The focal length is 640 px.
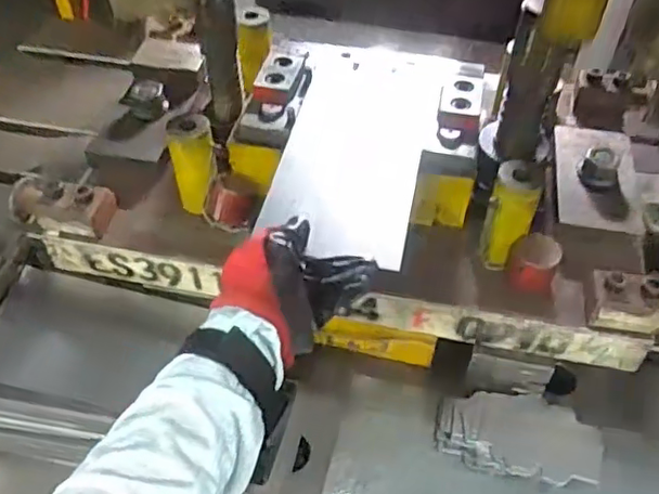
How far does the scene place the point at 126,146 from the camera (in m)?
0.693

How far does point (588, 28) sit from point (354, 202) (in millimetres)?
221

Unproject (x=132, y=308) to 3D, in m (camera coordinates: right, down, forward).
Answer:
(-0.194, 0.061, 0.641)

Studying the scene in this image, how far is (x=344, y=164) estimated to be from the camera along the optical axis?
577 millimetres

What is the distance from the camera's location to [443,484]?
60.0cm

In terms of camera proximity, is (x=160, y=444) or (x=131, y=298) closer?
(x=160, y=444)

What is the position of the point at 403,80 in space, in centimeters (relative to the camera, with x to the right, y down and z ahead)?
(7.7, -17.1, 66.1)

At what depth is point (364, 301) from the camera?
0.594 metres

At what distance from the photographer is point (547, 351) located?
0.588 metres

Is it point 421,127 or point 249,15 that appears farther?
point 249,15

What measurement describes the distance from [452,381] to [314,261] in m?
0.257

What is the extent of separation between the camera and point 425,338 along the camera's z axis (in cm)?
64.3

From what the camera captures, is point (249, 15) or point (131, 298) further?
point (249, 15)

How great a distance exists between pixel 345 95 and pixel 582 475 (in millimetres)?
419

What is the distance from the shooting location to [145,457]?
1.061 ft

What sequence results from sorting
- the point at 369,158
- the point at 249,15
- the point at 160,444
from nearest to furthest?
the point at 160,444 → the point at 369,158 → the point at 249,15

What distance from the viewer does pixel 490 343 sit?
1.959 ft

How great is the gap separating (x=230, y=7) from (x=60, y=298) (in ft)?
1.050

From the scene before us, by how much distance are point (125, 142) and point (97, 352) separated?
22.4cm

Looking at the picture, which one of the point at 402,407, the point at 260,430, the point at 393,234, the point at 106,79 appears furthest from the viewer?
the point at 106,79

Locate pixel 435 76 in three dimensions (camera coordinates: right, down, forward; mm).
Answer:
(109, -176, 662)

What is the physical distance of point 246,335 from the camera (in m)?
0.395

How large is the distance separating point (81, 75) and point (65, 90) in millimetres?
35
